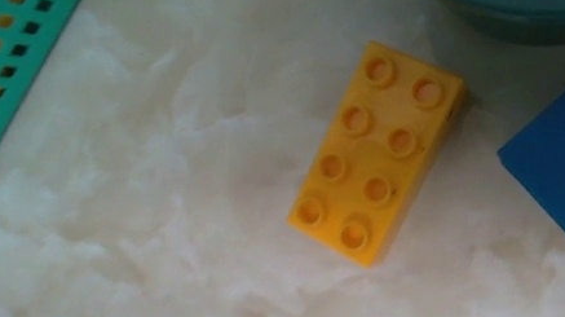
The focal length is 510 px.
Prompt: Turning the camera which way, right or left, would succeed in moving the yellow lego at pixel (379,150) toward the centre of the frame?
Response: right

Prompt: Would the NumPy slice img[:, :img.shape[1] // 2] include the yellow lego at pixel (379,150)?
Response: no

